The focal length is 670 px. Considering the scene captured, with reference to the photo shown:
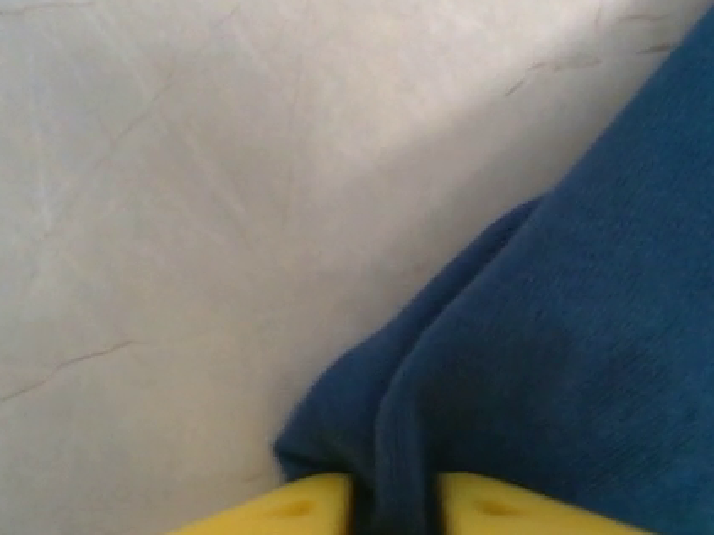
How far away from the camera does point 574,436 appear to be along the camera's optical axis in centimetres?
8.6

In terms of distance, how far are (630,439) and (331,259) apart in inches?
1.81

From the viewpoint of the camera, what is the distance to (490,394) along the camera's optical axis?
86 mm

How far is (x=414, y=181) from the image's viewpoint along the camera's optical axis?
0.295 feet

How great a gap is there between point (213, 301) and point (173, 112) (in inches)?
0.95

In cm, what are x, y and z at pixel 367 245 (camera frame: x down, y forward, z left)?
(-0.3, 9.0, -0.1)

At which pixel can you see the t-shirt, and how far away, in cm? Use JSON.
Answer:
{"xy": [535, 356], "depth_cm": 8.5}

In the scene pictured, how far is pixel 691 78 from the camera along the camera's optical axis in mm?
88

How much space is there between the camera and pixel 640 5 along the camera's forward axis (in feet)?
0.30

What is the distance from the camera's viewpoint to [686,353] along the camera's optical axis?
8.6 cm

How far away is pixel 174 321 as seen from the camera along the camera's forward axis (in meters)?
0.09

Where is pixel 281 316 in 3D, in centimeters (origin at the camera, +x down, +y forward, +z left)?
(0.6, 8.9, 1.0)

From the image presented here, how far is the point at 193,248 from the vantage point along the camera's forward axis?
0.09 meters

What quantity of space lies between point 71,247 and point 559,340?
62mm

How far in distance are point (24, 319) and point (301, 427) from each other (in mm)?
37
